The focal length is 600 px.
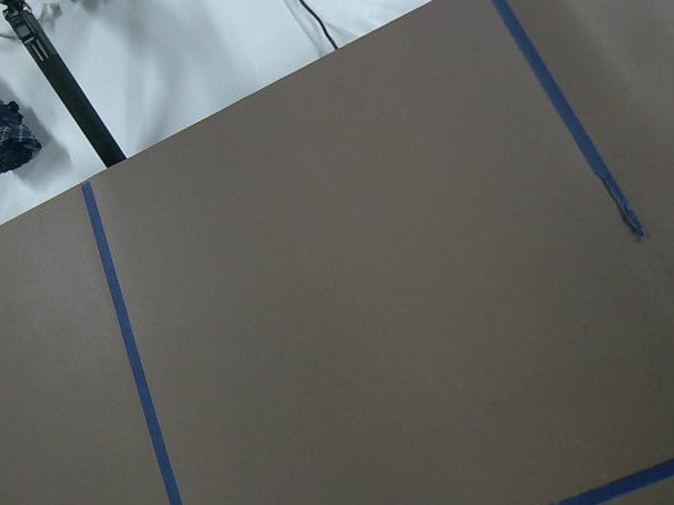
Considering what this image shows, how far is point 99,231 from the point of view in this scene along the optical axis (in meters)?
0.544

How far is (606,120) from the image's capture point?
1.472 ft

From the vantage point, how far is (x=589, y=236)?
0.434 meters

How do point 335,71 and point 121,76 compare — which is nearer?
point 335,71

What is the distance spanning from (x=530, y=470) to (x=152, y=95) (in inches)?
21.57

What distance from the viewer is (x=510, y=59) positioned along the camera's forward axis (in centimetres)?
47.8

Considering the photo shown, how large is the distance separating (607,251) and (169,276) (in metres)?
0.349

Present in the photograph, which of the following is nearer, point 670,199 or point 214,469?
point 670,199

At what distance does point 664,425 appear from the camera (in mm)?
396

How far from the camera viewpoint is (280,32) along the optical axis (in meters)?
0.658

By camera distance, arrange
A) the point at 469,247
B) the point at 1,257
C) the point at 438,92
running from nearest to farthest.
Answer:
the point at 469,247, the point at 438,92, the point at 1,257

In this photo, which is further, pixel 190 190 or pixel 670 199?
pixel 190 190

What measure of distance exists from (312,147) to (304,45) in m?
0.193

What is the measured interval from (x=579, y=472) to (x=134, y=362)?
1.164 ft

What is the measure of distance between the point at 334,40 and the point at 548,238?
1.080 ft

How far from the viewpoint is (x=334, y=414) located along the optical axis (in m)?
0.454

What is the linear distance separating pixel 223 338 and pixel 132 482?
138 mm

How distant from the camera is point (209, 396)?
483 millimetres

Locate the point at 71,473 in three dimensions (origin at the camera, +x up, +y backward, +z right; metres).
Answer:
(-0.185, -0.500, -0.222)

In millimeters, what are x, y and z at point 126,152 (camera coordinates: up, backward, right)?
(112, -675, -236)

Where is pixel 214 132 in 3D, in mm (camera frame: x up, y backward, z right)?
(107, -535, -109)

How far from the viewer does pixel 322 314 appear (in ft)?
1.552

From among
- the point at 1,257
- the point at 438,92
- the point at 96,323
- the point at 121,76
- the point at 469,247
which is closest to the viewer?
the point at 469,247
